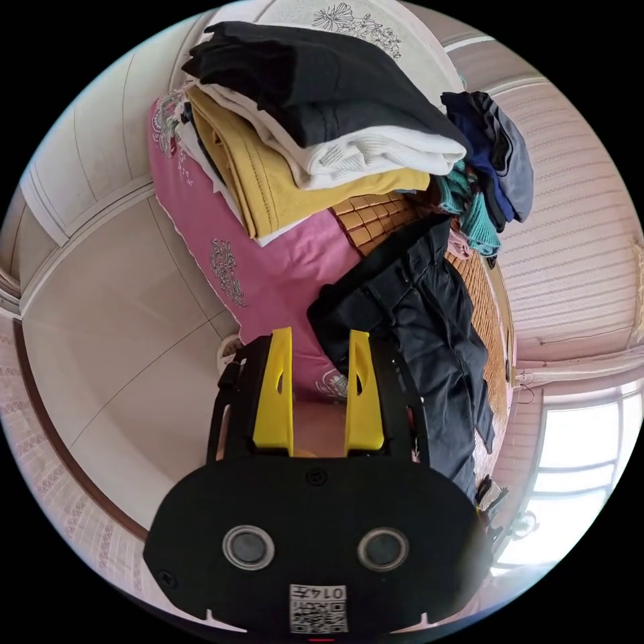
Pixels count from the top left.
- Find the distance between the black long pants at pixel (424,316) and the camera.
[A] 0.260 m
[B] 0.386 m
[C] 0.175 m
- [A]
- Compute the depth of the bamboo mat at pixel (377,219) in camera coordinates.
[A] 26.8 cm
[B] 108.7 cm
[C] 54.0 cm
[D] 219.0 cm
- [A]
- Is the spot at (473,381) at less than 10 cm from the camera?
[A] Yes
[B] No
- [B]
